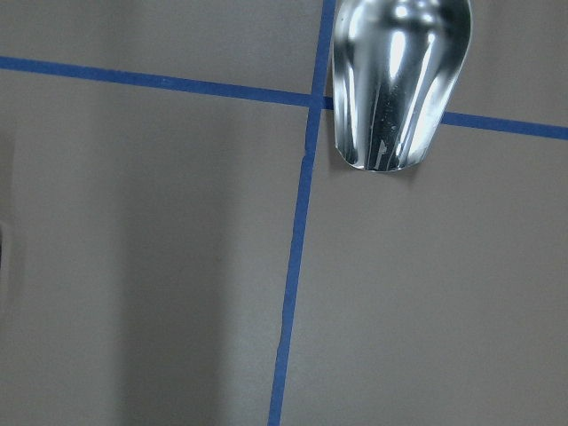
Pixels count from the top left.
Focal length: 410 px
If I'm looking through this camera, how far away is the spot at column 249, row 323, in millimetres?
~341 millimetres
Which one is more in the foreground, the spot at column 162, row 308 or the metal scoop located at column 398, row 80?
the metal scoop located at column 398, row 80
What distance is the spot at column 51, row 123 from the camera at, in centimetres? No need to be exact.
~33 centimetres
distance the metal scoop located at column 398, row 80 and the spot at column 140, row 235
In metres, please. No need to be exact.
~0.23 metres
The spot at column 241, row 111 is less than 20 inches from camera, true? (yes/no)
yes
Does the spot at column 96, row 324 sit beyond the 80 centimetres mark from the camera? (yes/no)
no
